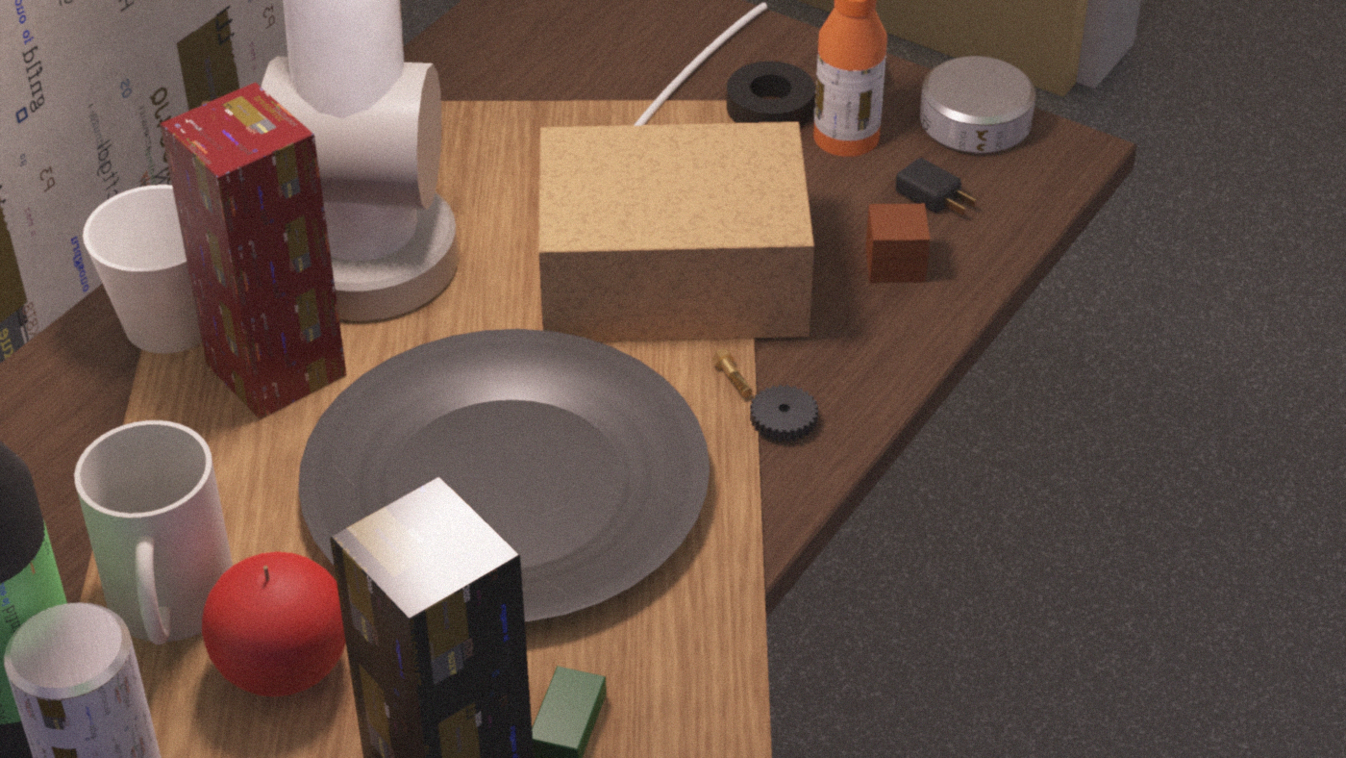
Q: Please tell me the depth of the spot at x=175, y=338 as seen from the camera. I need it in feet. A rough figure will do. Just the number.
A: 5
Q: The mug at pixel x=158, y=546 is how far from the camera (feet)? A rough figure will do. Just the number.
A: 4
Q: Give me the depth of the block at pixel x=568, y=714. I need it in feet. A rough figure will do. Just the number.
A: 4
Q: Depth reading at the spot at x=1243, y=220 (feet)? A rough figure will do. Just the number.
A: 9
